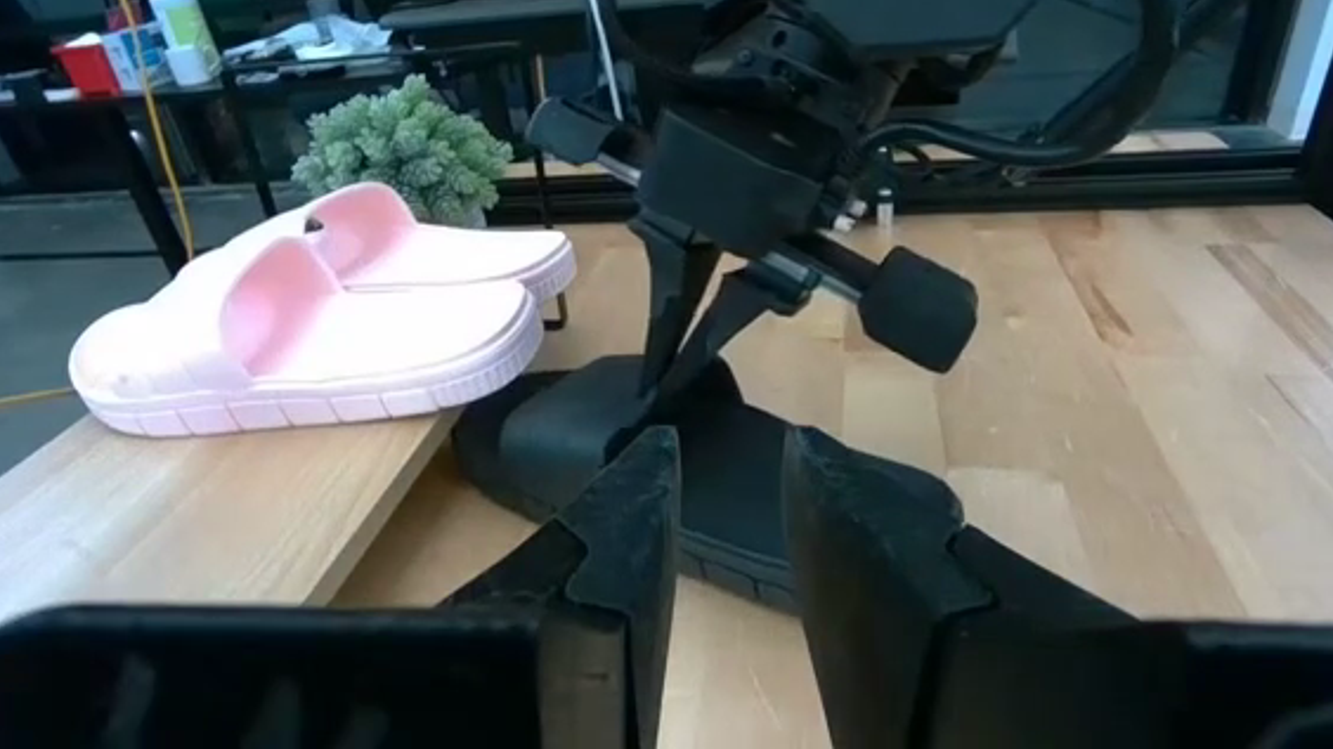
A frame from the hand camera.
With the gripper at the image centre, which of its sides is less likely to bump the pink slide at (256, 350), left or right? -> right
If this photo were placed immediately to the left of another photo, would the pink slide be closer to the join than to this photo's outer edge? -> no
